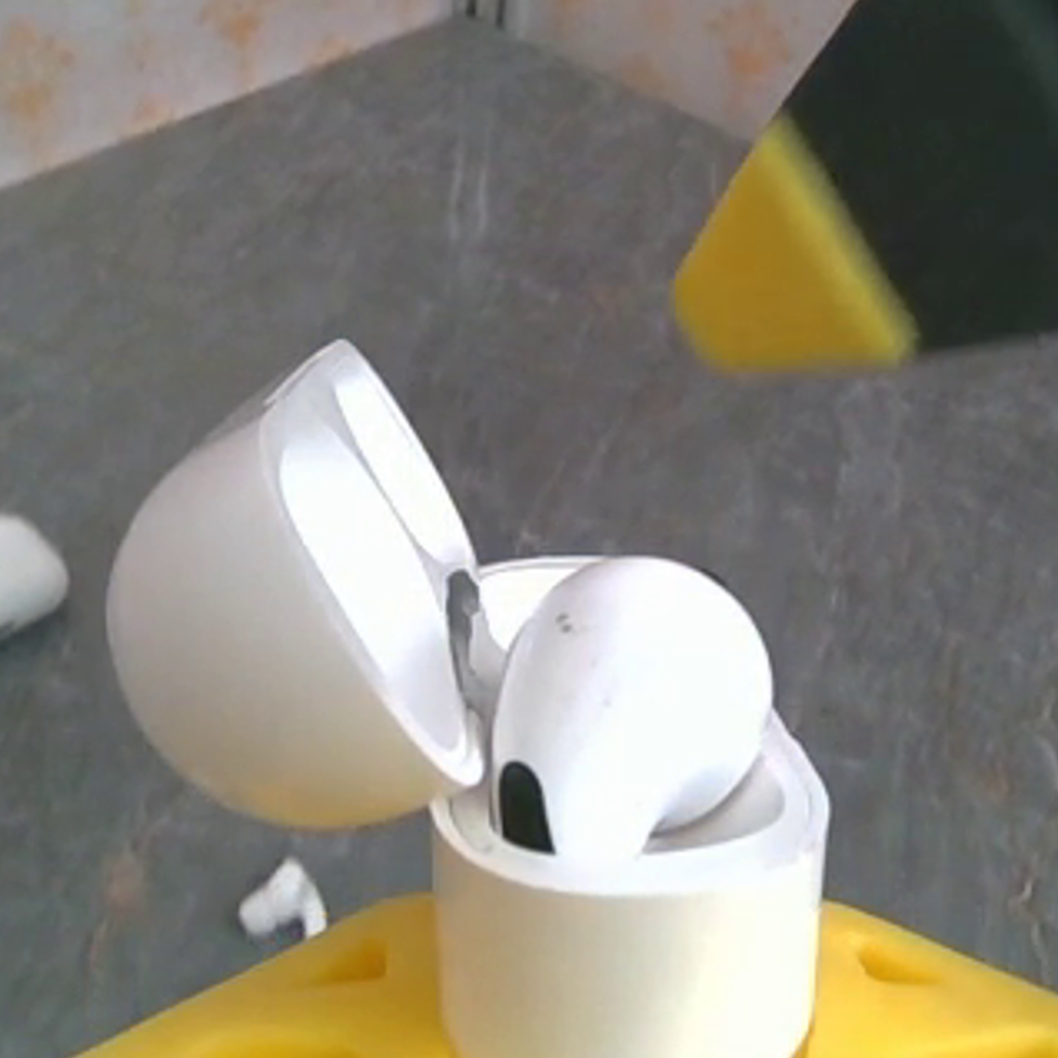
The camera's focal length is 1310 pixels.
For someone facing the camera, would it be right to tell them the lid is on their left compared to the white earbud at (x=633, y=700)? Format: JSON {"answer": "no"}
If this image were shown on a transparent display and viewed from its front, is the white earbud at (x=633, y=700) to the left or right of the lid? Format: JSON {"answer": "right"}
